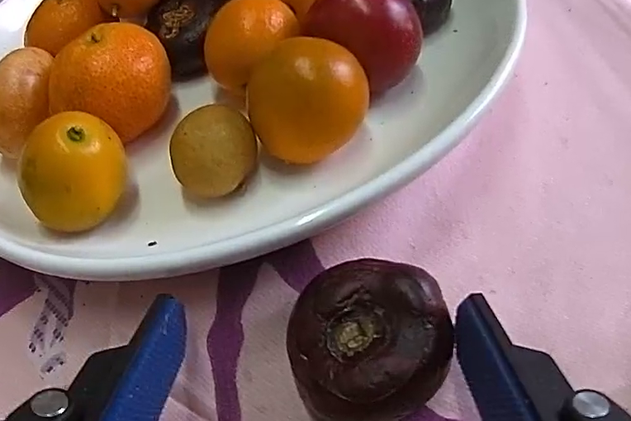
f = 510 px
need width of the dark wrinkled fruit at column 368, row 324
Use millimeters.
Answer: 40 mm.
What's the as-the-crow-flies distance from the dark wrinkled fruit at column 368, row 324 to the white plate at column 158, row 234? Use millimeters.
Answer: 73 mm.
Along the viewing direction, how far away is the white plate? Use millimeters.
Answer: 152 mm.
